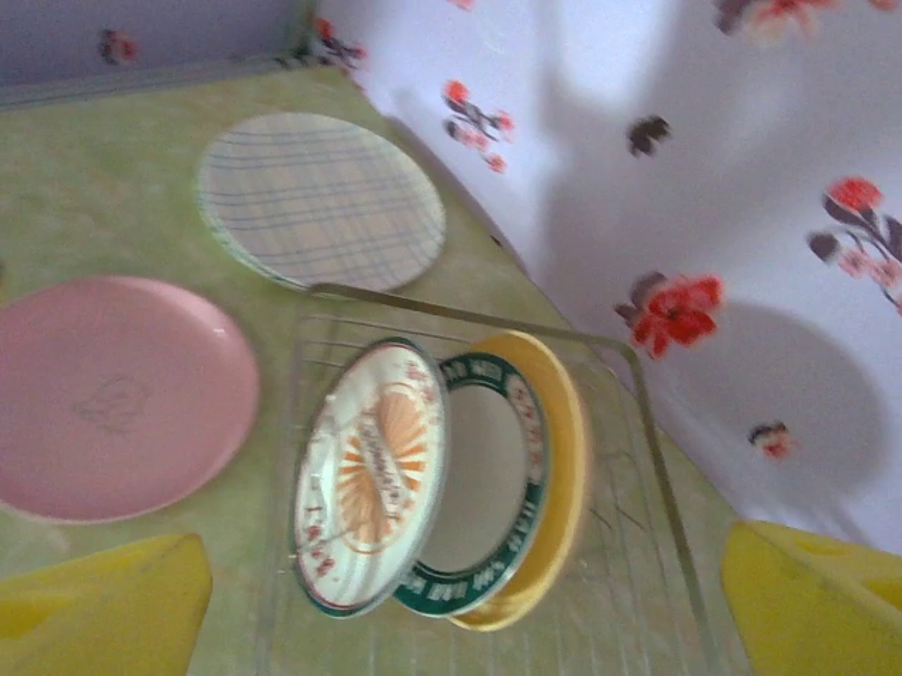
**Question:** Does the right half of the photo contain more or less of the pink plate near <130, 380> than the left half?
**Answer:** less

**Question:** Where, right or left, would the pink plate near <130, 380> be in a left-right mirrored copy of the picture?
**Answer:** right

